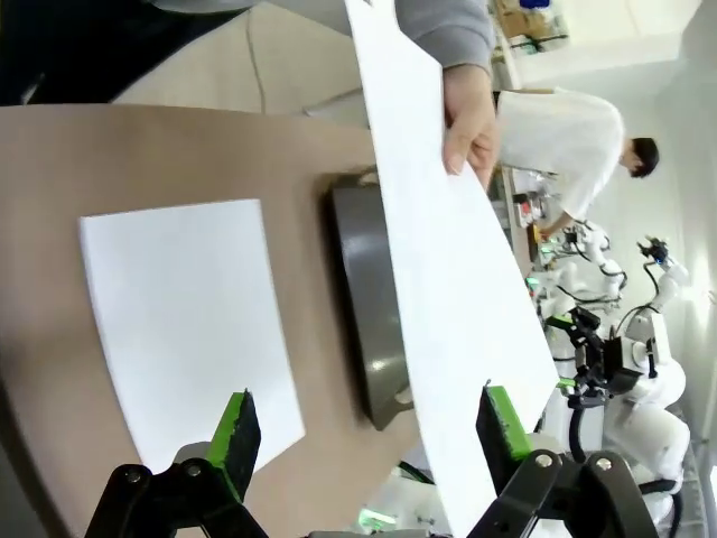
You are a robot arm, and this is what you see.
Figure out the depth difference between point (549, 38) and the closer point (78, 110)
327.9cm behind.
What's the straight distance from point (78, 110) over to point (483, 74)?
About 34.7cm, straight-line.
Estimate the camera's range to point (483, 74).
It's 29.8cm away.
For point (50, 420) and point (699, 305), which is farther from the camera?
That would be point (699, 305).
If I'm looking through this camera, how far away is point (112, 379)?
I'd estimate 28.5cm.
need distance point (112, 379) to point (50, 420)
My estimate is 6.7cm.
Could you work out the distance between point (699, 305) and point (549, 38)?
The distance is about 348.0cm.
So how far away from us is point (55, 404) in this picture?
23.6cm or so.
